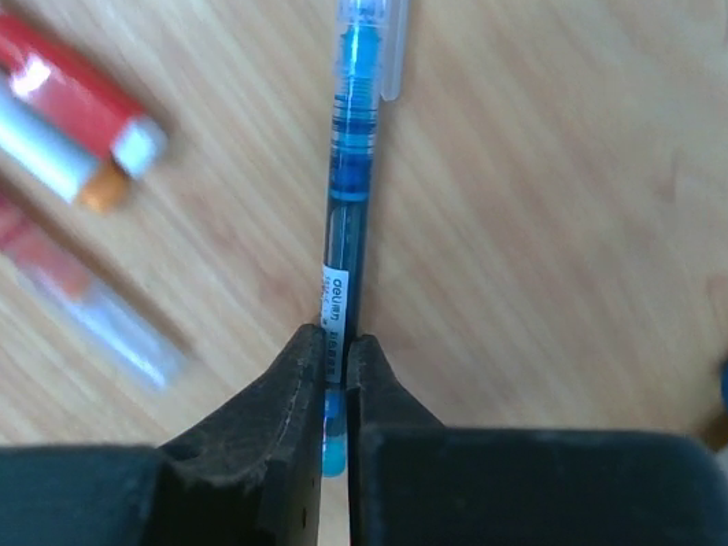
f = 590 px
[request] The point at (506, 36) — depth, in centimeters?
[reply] About 12.6 centimeters.
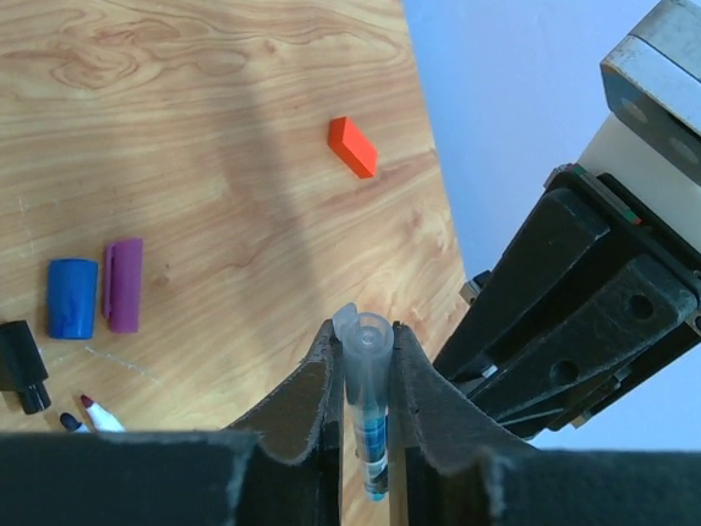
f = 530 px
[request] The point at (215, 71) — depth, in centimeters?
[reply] About 30.6 centimeters.
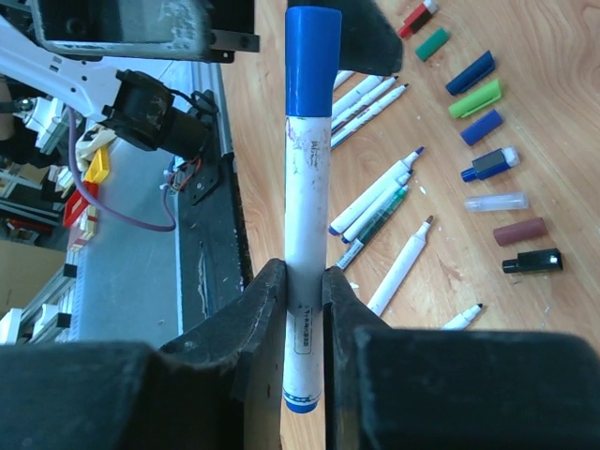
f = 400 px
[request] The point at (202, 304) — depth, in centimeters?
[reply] About 49.6 centimeters.
